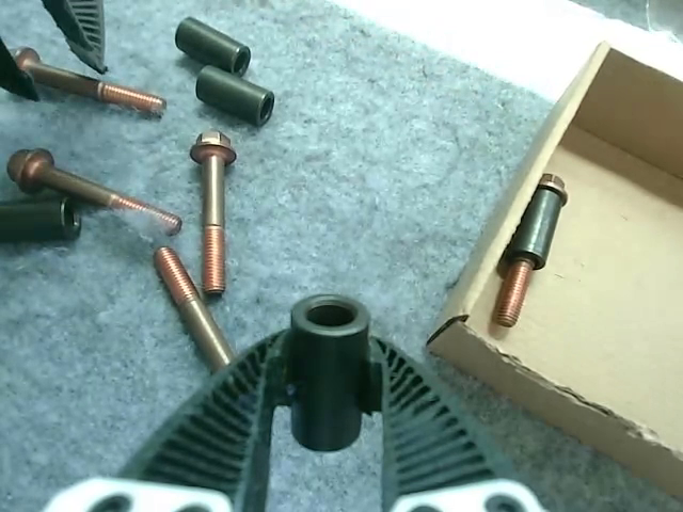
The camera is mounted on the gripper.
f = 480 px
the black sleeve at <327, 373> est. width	2 cm
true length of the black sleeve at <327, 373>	4 cm
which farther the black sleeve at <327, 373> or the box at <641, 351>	the box
